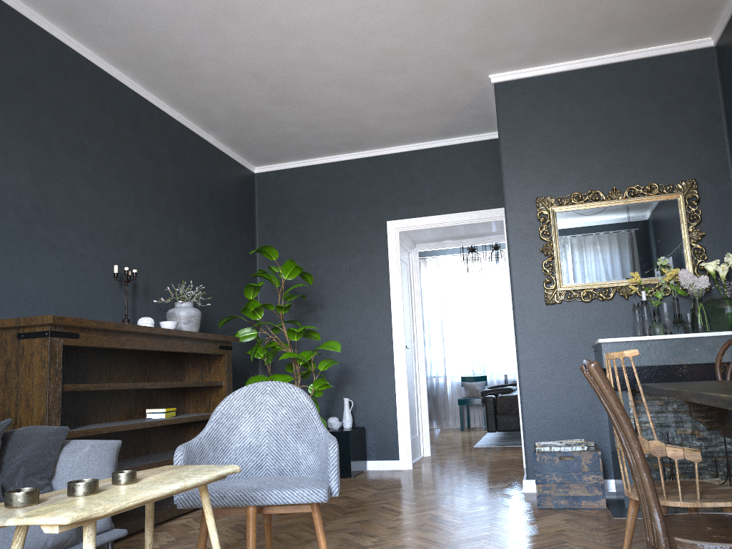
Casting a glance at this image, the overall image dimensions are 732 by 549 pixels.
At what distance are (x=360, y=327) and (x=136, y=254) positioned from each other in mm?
2257

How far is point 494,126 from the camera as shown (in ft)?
18.7

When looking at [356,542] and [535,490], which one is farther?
[535,490]

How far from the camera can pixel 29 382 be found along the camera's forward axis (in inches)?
119

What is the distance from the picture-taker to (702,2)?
3908 millimetres

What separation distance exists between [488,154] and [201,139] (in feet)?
8.46

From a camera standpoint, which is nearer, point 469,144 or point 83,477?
point 83,477

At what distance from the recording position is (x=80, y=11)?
12.1 ft

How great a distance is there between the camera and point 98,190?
4.11 m

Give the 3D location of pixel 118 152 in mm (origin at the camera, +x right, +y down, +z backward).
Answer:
(-1699, -905, -4347)

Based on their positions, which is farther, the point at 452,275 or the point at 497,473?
the point at 452,275

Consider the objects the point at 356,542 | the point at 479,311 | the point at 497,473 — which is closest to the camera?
the point at 356,542

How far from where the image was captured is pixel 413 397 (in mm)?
6391

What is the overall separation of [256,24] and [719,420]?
3297 mm

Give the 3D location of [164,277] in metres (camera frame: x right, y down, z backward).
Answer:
(-1.51, -0.05, -4.75)

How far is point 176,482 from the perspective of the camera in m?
1.69

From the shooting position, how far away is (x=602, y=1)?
12.6 feet

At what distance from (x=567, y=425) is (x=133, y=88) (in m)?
3.86

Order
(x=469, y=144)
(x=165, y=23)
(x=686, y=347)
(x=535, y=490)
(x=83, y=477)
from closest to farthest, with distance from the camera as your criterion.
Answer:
1. (x=83, y=477)
2. (x=686, y=347)
3. (x=165, y=23)
4. (x=535, y=490)
5. (x=469, y=144)

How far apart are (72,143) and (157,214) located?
929 mm

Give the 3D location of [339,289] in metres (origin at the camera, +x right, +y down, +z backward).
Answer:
(-0.25, 0.05, -6.06)

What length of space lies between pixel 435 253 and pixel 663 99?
6.46 meters

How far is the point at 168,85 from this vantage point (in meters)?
4.64
